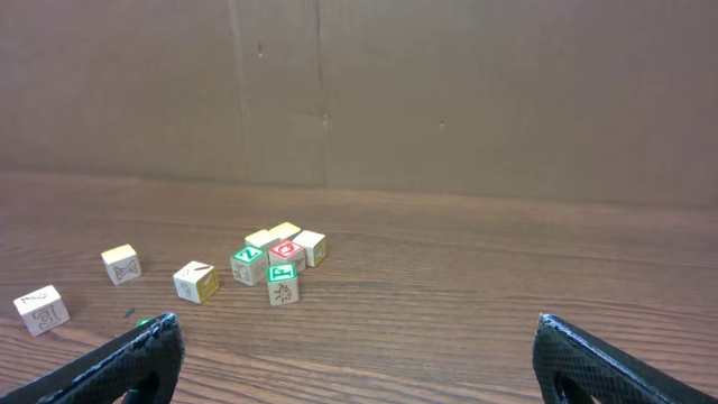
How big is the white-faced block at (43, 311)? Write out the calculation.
Physical span ≈ 4.0 cm
Edges: (33, 291), (51, 328)
Span in pixels = √((51 − 33)² + (328 − 291)²) = 41 px
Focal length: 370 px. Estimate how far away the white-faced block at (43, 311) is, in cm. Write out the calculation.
Distance from the camera = focal length × physical span / span in pixels = 370 × 4.0 / 41 = 36.1 cm
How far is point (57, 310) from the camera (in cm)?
35.1
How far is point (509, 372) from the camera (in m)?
0.30
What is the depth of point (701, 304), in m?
0.37
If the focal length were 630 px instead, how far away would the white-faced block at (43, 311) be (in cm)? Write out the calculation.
Distance from the camera = focal length × physical span / span in pixels = 630 × 4.0 / 41 = 61.5 cm
